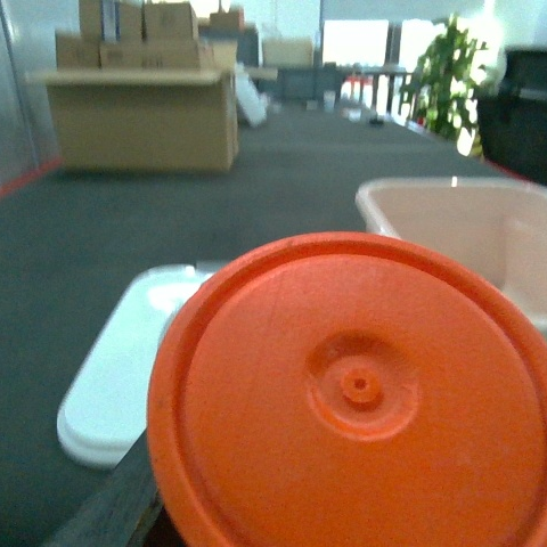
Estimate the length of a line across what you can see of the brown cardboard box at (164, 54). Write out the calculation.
Actual size ≈ 27.6 cm
Endpoints: (100, 54), (212, 54)
Size in pixels = 212 - 100 = 112 px
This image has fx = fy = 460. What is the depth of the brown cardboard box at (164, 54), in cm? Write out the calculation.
Depth = focal length · actual size / size in pixels = 460 · 27.6 / 112 = 113.4 cm
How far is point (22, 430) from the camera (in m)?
0.401
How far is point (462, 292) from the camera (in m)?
0.066
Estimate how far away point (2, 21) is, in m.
1.124
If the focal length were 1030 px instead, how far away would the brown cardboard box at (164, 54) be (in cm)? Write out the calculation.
Depth = focal length · actual size / size in pixels = 1030 · 27.6 / 112 = 253.8 cm
